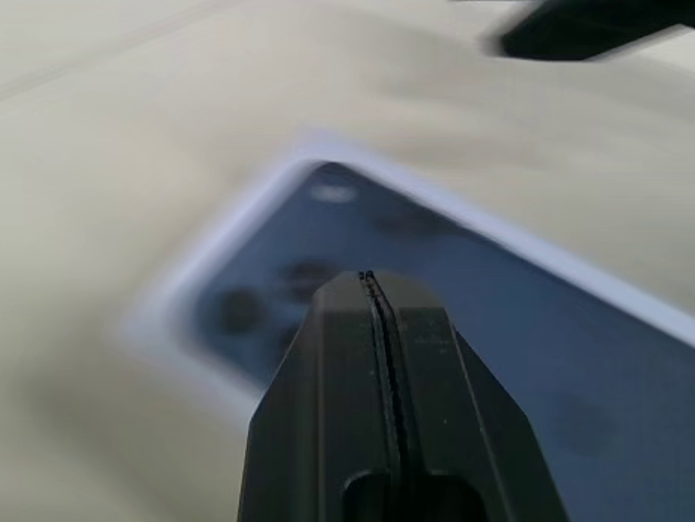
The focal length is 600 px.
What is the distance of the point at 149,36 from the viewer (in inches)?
10.87

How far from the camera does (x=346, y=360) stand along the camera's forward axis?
0.225 ft

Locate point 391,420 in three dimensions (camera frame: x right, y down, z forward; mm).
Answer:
(5, 17, 63)

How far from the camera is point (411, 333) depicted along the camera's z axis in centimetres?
7.3

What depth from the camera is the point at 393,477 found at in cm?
5.9

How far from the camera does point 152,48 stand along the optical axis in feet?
0.883

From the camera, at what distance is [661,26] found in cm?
17.1

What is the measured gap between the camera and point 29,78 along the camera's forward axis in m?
0.238

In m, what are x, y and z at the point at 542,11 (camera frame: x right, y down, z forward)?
(0.059, -0.076, 0.179)

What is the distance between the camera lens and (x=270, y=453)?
0.200 ft

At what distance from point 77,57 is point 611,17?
0.703 ft

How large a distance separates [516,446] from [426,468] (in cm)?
1.1

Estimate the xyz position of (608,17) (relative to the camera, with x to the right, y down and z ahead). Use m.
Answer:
(0.076, -0.071, 0.173)

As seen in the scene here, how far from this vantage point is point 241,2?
31.8 cm

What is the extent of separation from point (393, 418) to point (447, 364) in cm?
1.0
